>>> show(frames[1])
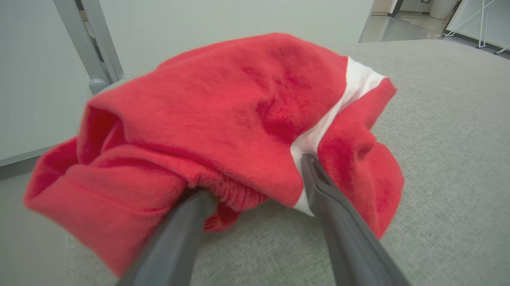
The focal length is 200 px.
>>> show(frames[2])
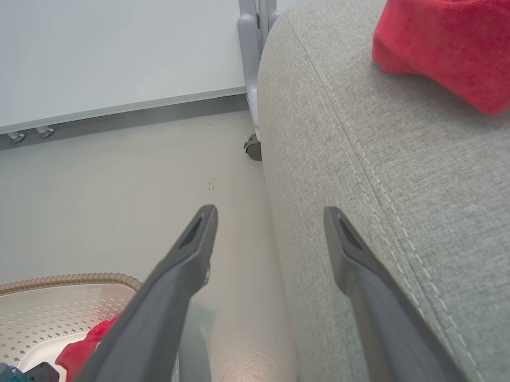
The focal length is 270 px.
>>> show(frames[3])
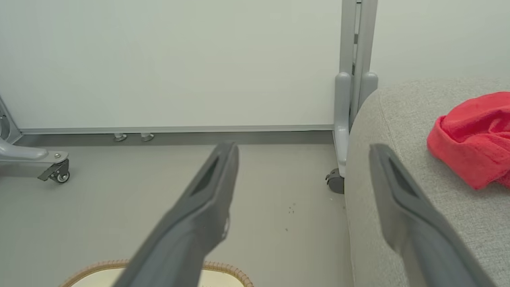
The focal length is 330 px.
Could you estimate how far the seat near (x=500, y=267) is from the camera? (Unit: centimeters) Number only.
24.5
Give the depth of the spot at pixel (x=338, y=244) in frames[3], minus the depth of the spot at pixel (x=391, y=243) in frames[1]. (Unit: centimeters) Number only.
56.2
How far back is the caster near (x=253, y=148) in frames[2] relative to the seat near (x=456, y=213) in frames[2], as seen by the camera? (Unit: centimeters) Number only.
48.5
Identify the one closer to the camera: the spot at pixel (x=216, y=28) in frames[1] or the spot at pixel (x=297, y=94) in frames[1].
spot at pixel (x=297, y=94) in frames[1]
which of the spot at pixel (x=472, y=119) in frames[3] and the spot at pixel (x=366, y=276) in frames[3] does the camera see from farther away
spot at pixel (x=366, y=276) in frames[3]
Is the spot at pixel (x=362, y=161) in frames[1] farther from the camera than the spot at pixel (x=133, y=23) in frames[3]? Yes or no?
no
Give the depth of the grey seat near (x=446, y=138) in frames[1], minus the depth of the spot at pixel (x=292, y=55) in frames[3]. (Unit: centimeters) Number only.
-61.2
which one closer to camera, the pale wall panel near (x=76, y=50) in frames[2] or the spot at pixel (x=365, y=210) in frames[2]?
spot at pixel (x=365, y=210) in frames[2]
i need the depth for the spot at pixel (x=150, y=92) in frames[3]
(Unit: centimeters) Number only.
91.3
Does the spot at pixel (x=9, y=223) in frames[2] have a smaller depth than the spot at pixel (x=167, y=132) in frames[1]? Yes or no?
no
